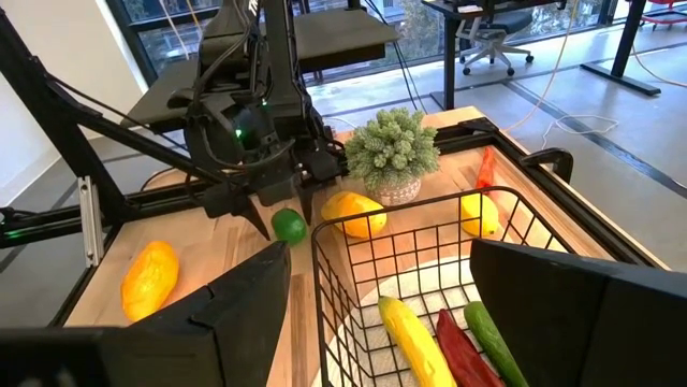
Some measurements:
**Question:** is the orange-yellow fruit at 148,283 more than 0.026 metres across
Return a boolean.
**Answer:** True

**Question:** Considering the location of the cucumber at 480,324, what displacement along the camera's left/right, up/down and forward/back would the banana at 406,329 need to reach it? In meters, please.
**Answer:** Right 0.077 metres, up 0.003 metres, forward 0.005 metres

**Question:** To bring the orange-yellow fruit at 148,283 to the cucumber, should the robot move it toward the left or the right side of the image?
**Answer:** Right

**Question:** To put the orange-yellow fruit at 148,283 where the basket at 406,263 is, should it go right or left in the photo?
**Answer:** Right

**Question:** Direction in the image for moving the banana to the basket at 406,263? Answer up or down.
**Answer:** Up

